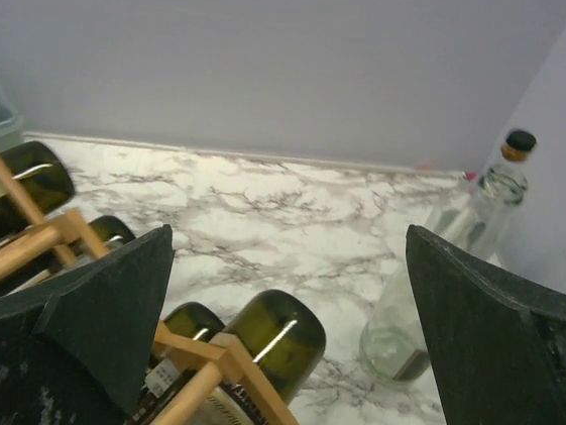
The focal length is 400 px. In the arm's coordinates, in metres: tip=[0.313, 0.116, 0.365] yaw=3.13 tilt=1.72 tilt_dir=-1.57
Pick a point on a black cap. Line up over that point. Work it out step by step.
Black cap: at (519, 139)
Spot straight below the gripper: (269, 378)
Error right in the picture ≈ 0.237 m
Error up in the picture ≈ 0.230 m
Picture right, in the arm's axes = (cos(yaw), sin(yaw)) = (cos(3.13), sin(3.13)) = (-1.000, 0.012)
Picture up, in the arm's axes = (-sin(yaw), cos(yaw)) = (-0.012, -1.000)
Move = error right · picture right + error up · picture up = 0.237 · (-1.000, 0.012) + 0.230 · (-0.012, -1.000) = (-0.240, -0.227) m
Target = tip + move = (0.313, 0.116) + (-0.240, -0.227) = (0.073, -0.111) m
Length of the move = √((-0.240)² + (-0.227)²) = 0.330 m
Lined up before moving (within 0.02 m)? 0.330 ≥ 0.02, so no
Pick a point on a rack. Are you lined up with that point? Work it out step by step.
Rack: at (221, 359)
Spot straight below the gripper: (269, 378)
Error right in the picture ≈ -0.028 m
Error up in the picture ≈ 0.001 m
Picture right, in the arm's axes = (cos(yaw), sin(yaw)) = (cos(3.13), sin(3.13)) = (-1.000, 0.012)
Picture up, in the arm's axes = (-sin(yaw), cos(yaw)) = (-0.012, -1.000)
Move = error right · picture right + error up · picture up = -0.028 · (-1.000, 0.012) + 0.001 · (-0.012, -1.000) = (0.028, -0.001) m
Target = tip + move = (0.313, 0.116) + (0.028, -0.001) = (0.341, 0.115) m
Length of the move = √(0.028² + (-0.001)²) = 0.028 m
Lined up (within 0.02 m)? 0.028 ≥ 0.02, so no
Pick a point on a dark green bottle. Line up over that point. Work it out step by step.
Dark green bottle: at (162, 377)
Spot straight below the gripper: (269, 378)
Error right in the picture ≈ -0.084 m
Error up in the picture ≈ 0.040 m
Picture right, in the arm's axes = (cos(yaw), sin(yaw)) = (cos(3.13), sin(3.13)) = (-1.000, 0.012)
Picture up, in the arm's axes = (-sin(yaw), cos(yaw)) = (-0.012, -1.000)
Move = error right · picture right + error up · picture up = -0.084 · (-1.000, 0.012) + 0.040 · (-0.012, -1.000) = (0.084, -0.041) m
Target = tip + move = (0.313, 0.116) + (0.084, -0.041) = (0.397, 0.075) m
Length of the move = √(0.084² + (-0.041)²) = 0.093 m
Lined up before moving (within 0.02 m)? 0.093 ≥ 0.02, so no
